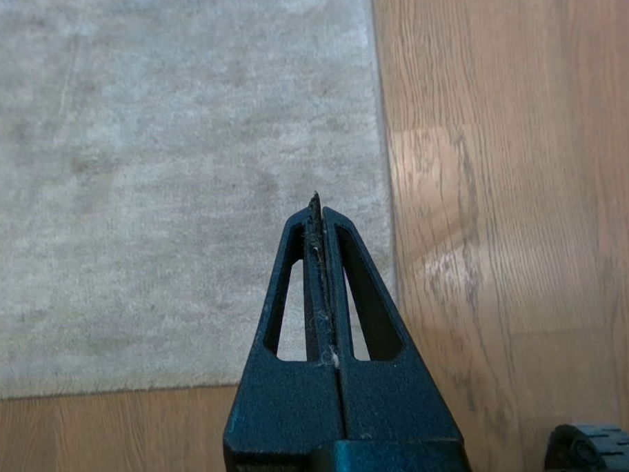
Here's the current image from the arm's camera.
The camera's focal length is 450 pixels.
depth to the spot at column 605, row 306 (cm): 63
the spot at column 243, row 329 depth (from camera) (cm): 61
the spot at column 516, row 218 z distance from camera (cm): 65
